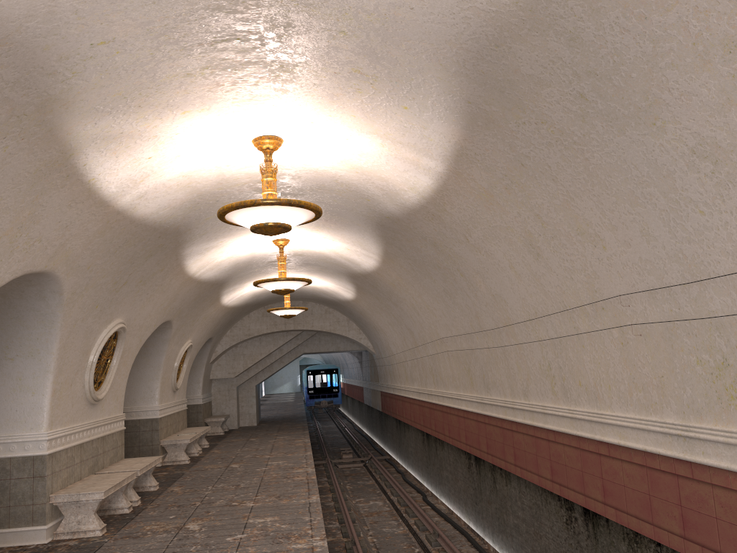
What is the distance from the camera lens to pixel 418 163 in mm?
6148

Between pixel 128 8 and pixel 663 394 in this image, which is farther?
pixel 663 394

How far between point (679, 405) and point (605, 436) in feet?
4.01

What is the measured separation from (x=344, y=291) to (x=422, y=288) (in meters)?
5.86

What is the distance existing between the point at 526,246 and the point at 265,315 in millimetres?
15124

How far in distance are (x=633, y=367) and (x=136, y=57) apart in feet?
14.1

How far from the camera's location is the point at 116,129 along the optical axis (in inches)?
201

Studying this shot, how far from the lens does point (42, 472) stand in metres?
7.31

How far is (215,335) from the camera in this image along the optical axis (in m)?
18.5

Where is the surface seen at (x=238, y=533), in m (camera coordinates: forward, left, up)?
(7.13, 1.45, -2.87)

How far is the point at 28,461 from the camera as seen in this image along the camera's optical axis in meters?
7.31

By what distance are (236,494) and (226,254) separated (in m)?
3.95

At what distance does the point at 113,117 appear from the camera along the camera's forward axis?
4.88 metres

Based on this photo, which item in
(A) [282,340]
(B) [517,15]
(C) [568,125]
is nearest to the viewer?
(B) [517,15]

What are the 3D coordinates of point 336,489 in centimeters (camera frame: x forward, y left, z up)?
(1439, 72, -479)

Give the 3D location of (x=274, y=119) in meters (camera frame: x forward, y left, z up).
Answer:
(5.79, 0.85, 1.42)

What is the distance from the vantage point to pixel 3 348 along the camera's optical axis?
7278 millimetres

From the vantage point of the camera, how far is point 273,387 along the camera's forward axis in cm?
5683

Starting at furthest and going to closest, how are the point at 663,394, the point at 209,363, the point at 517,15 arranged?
1. the point at 209,363
2. the point at 663,394
3. the point at 517,15

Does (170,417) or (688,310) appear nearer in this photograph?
(688,310)

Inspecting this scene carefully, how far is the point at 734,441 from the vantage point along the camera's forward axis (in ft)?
12.8

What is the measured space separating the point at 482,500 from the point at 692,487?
5956mm

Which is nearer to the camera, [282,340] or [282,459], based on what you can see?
[282,459]
